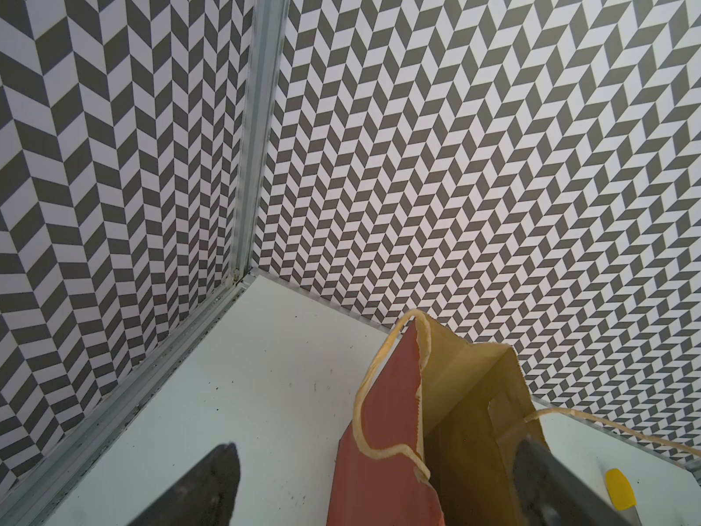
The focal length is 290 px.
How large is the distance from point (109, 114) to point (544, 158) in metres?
0.500

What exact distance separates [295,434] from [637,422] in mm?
738

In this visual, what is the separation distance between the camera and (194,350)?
1.436 feet

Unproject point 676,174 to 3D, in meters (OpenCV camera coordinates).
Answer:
(0.435, -0.111, 0.394)

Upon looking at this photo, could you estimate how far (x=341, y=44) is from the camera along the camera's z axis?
39.0 cm

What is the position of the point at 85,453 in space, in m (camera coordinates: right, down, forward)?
(-0.305, 0.205, 0.328)

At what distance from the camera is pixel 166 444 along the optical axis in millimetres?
344

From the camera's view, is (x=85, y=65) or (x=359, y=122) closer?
(x=85, y=65)

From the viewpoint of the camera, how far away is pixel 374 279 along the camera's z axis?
56.1cm

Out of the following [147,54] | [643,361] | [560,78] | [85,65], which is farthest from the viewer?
[643,361]

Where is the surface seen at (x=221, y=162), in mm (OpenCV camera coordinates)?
(-186, -135, 427)

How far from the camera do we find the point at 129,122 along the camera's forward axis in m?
0.268

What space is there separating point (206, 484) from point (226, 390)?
1.258 feet

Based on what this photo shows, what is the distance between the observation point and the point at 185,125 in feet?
1.100

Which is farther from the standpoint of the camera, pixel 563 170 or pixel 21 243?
pixel 563 170

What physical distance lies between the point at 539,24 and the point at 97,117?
462 mm

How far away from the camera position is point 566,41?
35.2cm

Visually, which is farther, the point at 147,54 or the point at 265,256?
the point at 265,256

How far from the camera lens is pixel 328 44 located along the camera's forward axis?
392mm

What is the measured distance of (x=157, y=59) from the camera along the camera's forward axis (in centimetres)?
27.2

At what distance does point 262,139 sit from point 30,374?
36.4 cm

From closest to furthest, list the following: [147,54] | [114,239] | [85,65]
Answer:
[85,65] → [147,54] → [114,239]

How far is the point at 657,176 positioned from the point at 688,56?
0.130 m
